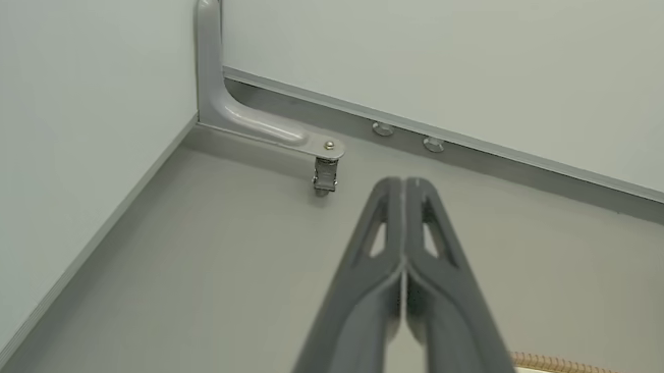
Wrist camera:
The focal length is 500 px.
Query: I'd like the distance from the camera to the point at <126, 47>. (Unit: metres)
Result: roughly 0.488 metres
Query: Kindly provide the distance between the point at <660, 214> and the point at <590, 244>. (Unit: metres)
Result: roughly 0.199 metres
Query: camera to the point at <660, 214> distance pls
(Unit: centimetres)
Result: roughly 84.0 centimetres
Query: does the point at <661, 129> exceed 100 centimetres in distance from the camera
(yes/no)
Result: no
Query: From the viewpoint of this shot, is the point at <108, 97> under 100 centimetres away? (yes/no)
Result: yes
